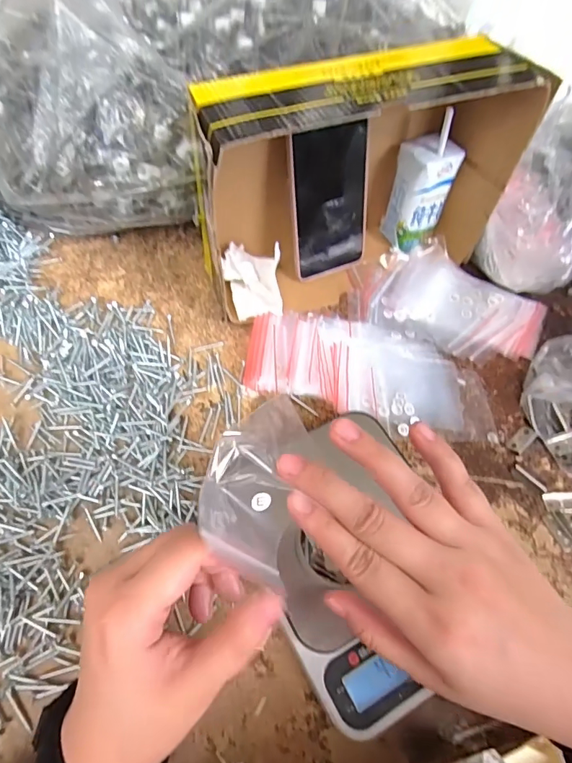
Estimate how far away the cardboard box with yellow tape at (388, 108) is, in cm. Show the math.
Endpoints: (195, 150), (557, 87)
True span ~ 33.6 cm
Span in the image = sqrt((557 - 195)**2 + (150 - 87)**2) = 367 px
Focal length ~ 450 px
Depth = focal length * true span / span in the image = 450 * 33.6 / 367 = 41.2 cm
